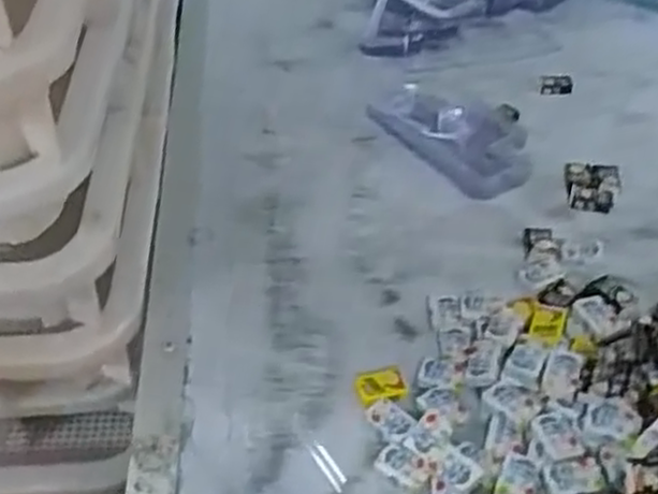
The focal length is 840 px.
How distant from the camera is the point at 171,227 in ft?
1.908

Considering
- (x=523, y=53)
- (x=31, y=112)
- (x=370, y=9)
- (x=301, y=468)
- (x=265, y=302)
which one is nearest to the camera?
(x=31, y=112)

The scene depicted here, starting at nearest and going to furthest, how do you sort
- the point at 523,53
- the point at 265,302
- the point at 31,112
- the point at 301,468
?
the point at 31,112 → the point at 301,468 → the point at 265,302 → the point at 523,53

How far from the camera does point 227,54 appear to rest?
2.476ft

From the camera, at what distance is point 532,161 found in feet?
1.939

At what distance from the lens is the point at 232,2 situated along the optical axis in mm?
816

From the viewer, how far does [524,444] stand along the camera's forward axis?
1.352ft

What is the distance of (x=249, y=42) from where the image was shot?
77.2 cm

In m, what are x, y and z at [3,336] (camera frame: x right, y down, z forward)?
(-0.189, 0.052, 0.484)

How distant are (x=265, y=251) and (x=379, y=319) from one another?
94mm

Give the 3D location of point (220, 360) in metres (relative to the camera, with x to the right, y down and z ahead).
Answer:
(-0.062, 0.064, 0.476)

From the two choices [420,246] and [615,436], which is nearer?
[615,436]

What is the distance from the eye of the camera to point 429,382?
1.474ft

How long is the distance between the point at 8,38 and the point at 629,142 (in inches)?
17.43

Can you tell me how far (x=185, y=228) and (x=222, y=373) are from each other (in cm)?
14.5

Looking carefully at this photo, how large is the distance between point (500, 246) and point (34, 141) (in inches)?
11.45

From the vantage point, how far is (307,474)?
41.2 cm

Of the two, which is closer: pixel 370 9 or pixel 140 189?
pixel 140 189

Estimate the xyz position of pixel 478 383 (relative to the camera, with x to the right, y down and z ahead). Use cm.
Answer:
(7.8, 7.1, 43.9)

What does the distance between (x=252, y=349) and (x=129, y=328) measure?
83mm

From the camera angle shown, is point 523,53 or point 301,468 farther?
point 523,53

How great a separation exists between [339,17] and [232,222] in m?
0.346

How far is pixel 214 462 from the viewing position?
1.386ft
